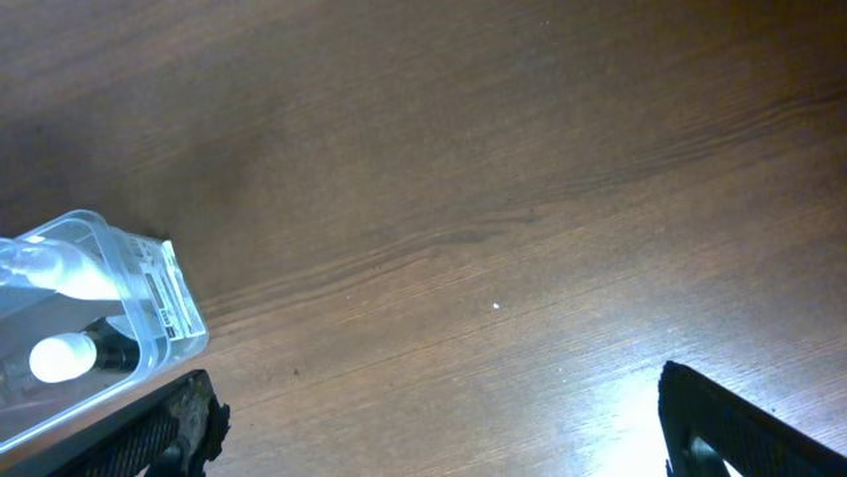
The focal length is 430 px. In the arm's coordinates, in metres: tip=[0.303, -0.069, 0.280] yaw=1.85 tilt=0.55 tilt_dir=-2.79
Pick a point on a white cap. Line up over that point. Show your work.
White cap: pixel (62, 357)
Spot straight below the gripper: (435, 316)
Gap right in the image ≈ -0.245 m
Gap up in the image ≈ -0.022 m
Image right, in the arm's axes = (cos(yaw), sin(yaw)) = (cos(1.85), sin(1.85)) = (-0.276, 0.961)
Image up, in the arm's axes = (-sin(yaw), cos(yaw)) = (-0.961, -0.276)
Move = gap right × image right + gap up × image up = -0.245 × (-0.276, 0.961) + (-0.022) × (-0.961, -0.276) = (0.089, -0.229) m
New position = tip + move = (0.303, -0.069) + (0.089, -0.229) = (0.392, -0.298) m
Length of the move = √(0.089² + (-0.229)²) = 0.246 m
Lined up already (within 0.02 m)? 0.246 ≥ 0.02, so no
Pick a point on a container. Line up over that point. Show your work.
Container: pixel (151, 310)
Spot straight below the gripper: (435, 316)
Gap right in the image ≈ -0.216 m
Gap up in the image ≈ 0.006 m
Image right, in the arm's axes = (cos(yaw), sin(yaw)) = (cos(1.85), sin(1.85)) = (-0.276, 0.961)
Image up, in the arm's axes = (-sin(yaw), cos(yaw)) = (-0.961, -0.276)
Move = gap right × image right + gap up × image up = -0.216 × (-0.276, 0.961) + 0.006 × (-0.961, -0.276) = (0.054, -0.209) m
New position = tip + move = (0.303, -0.069) + (0.054, -0.209) = (0.357, -0.278) m
Length of the move = √(0.054² + (-0.209)²) = 0.216 m
Lined up already (within 0.02 m)? 0.216 ≥ 0.02, so no
